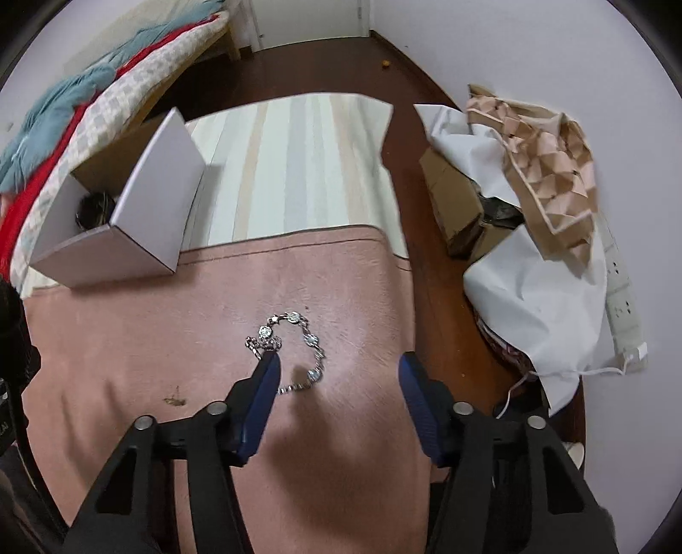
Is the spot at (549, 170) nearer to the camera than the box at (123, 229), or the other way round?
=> box
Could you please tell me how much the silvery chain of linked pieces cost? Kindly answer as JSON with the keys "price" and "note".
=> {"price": null, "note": "Sorry, the price can't be told from the photo."}
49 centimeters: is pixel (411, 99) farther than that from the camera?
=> Yes
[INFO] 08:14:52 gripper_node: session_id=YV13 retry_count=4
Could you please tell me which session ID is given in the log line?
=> The session ID is YV13.
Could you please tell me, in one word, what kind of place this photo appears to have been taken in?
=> Bedroom
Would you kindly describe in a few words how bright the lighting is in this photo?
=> Moderate, soft indoor lighting
